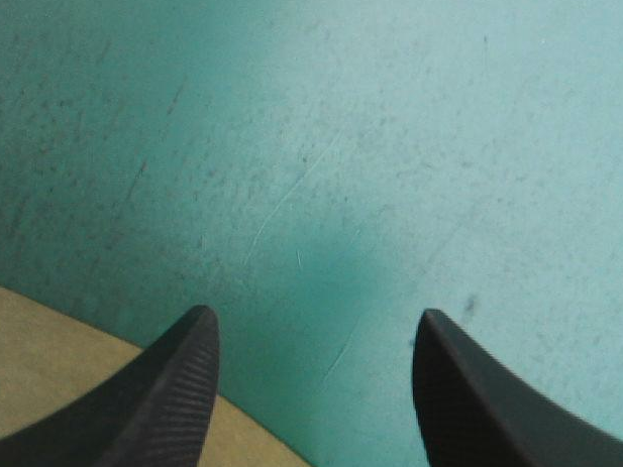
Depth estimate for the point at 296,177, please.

26.8 centimeters.

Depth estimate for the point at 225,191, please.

26.9 centimeters.

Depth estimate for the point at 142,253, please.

27.0 centimeters.

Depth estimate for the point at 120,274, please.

27.1 centimeters.

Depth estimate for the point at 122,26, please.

26.8 centimeters.

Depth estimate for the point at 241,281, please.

27.0 centimeters.

